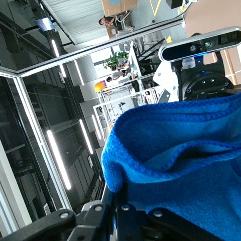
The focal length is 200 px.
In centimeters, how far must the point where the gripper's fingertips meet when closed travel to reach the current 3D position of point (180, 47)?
18.8

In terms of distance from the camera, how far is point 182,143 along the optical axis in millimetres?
133

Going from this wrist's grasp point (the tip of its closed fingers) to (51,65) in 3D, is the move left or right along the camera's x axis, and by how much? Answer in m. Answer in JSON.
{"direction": "left", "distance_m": 0.438}

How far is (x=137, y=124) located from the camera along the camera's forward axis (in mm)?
131

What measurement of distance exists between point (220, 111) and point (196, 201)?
0.067 meters

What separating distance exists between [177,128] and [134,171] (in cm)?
4.1

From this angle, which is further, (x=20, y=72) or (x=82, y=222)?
(x=20, y=72)

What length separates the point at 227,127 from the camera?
134 mm

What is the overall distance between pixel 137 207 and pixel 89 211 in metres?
0.035

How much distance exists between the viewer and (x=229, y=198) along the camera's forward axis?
14.0 centimetres

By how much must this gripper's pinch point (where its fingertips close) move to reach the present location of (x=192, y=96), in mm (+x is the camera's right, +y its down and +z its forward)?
(101, -94, 98)

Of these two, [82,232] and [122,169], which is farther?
[122,169]

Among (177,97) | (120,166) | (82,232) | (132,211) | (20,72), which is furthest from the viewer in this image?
(20,72)

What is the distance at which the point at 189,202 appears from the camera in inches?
5.47

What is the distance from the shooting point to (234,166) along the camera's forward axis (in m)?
0.150

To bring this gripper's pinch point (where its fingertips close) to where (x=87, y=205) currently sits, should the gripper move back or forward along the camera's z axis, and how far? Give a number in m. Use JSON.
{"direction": "back", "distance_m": 0.038}

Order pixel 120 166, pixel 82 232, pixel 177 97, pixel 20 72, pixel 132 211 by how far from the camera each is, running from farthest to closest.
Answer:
pixel 20 72
pixel 177 97
pixel 120 166
pixel 132 211
pixel 82 232

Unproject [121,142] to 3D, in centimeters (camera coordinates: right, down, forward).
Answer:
(0.1, 1.4, 12.8)

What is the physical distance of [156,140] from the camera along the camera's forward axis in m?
0.135

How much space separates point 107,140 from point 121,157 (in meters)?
0.014

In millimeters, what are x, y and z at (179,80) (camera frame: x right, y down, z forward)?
(81, -55, 263)

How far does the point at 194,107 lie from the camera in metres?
0.130

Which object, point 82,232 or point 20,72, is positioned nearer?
point 82,232

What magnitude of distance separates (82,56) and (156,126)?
121.0 cm

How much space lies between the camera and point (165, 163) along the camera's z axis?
5.04 inches

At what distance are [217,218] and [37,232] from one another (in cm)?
11.7

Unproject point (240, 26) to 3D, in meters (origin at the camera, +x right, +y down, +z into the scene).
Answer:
(0.486, -0.381, 0.757)
